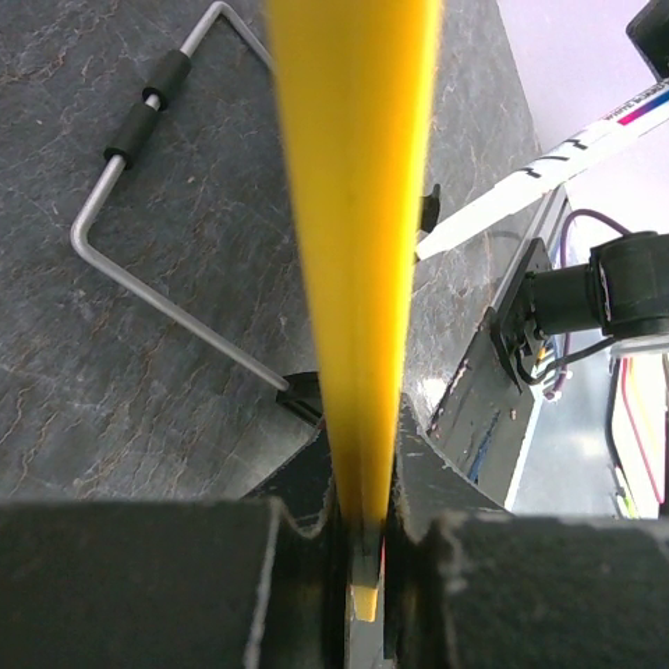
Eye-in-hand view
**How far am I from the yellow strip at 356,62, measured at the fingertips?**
The yellow strip at 356,62 is 4.7 in away.

